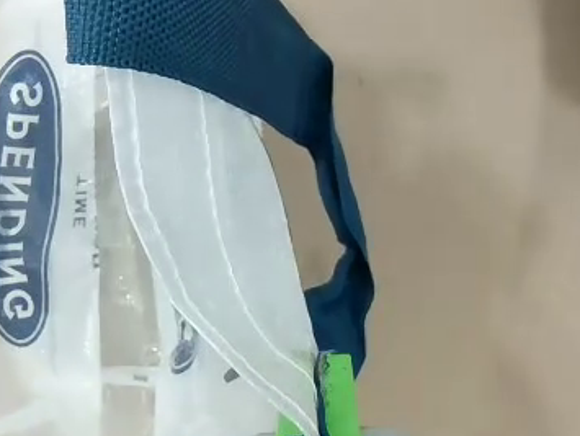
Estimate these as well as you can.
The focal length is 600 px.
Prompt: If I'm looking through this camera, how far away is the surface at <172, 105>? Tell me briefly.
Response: The distance from the camera to the surface at <172, 105> is 10.3 cm.

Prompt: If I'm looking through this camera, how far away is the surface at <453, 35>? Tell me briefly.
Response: The distance from the camera to the surface at <453, 35> is 31.5 cm.

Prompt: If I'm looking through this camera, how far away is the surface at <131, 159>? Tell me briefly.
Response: The distance from the camera to the surface at <131, 159> is 10.0 cm.

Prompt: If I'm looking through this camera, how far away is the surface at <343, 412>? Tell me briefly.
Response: The distance from the camera to the surface at <343, 412> is 12.3 cm.

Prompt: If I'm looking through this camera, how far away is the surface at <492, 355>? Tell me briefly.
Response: The distance from the camera to the surface at <492, 355> is 31.2 cm.

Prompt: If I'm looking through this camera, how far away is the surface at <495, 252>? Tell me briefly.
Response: The distance from the camera to the surface at <495, 252> is 31.2 cm.

